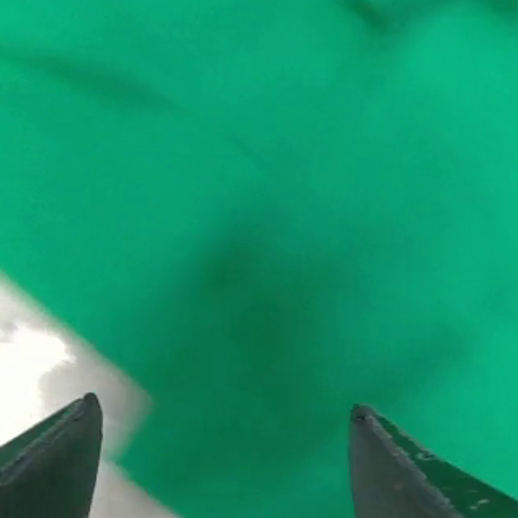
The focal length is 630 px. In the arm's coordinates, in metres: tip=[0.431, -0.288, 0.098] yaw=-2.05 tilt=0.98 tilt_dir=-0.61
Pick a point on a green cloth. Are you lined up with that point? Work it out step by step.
Green cloth: pixel (431, 189)
Going straight down, the gripper lands at: (192, 410)
Offset right in the picture ≈ 0.087 m
Offset up in the picture ≈ 0.084 m
Picture right, in the arm's axes = (cos(yaw), sin(yaw)) = (cos(-2.05), sin(-2.05)) = (-0.461, -0.887)
Picture up, in the arm's axes = (-sin(yaw), cos(yaw)) = (0.887, -0.461)
Move = offset right · picture right + offset up · picture up = 0.087 · (-0.461, -0.887) + 0.084 · (0.887, -0.461) = (0.034, -0.116) m
New position = tip + move = (0.431, -0.288) + (0.034, -0.116) = (0.465, -0.404) m
Length of the move = √(0.034² + (-0.116)²) = 0.121 m
Lined up (within 0.02 m)? 0.121 ≥ 0.02, so no
